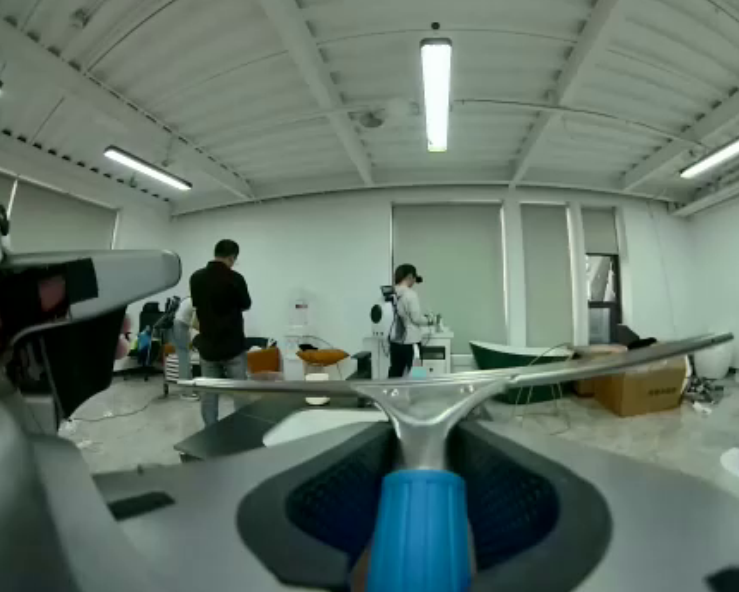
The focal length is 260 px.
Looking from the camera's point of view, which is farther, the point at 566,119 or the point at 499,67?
the point at 566,119

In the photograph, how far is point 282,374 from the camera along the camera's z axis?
10.891 feet

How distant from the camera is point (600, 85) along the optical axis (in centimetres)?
118.4

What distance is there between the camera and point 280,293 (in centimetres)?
369.7

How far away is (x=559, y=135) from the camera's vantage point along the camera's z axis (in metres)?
1.94

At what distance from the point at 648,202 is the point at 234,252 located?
5.24 m

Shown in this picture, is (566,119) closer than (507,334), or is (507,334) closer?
(566,119)

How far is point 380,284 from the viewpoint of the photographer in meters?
3.38

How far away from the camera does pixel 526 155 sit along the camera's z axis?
2.20 meters

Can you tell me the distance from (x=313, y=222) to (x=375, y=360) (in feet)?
6.90

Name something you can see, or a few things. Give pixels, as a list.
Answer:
- handle [408, 582]
- blade [461, 379]

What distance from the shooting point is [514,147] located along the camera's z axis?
2.32 m

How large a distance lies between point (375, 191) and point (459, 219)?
1216 mm

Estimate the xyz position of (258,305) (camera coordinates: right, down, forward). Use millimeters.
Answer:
(-1616, 136, 3771)

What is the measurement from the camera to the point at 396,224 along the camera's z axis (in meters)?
3.46

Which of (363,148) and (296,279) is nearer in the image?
(363,148)

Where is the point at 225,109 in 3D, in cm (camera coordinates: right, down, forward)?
(-139.8, -168.1, 203.3)

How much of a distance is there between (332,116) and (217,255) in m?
1.46
